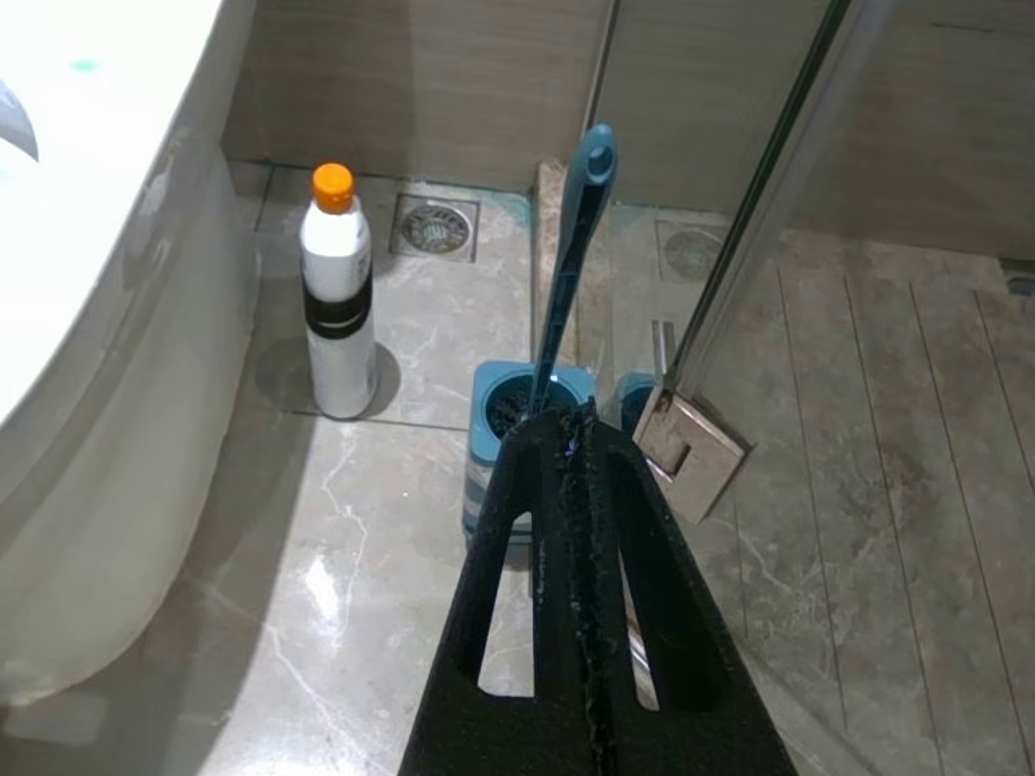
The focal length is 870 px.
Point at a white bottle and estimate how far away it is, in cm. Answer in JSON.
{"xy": [332, 232], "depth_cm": 71.8}
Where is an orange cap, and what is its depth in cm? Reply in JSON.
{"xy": [332, 179], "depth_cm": 70.4}
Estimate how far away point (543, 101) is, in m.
0.98
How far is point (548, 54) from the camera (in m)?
0.93
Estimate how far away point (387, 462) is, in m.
0.89
